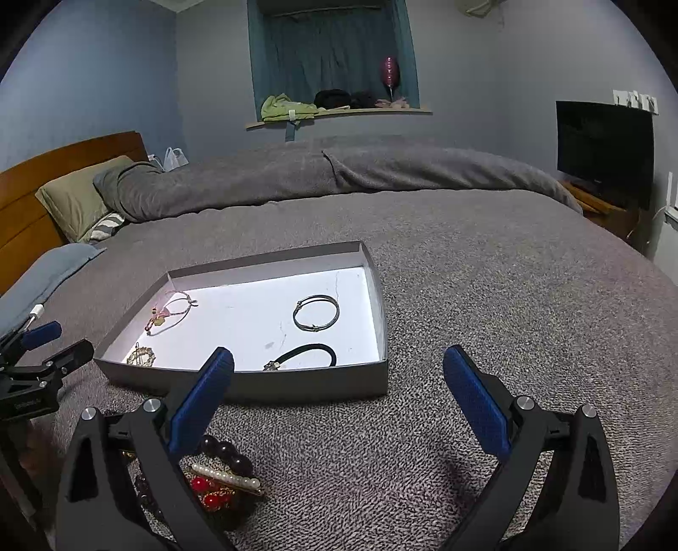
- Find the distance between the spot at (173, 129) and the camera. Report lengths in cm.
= 172.0
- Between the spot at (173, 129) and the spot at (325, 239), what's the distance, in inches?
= 90.8
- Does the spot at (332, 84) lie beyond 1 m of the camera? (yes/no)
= Yes.
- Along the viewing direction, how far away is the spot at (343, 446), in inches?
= 5.3
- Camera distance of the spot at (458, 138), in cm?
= 190.5
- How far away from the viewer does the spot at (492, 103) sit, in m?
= 1.652
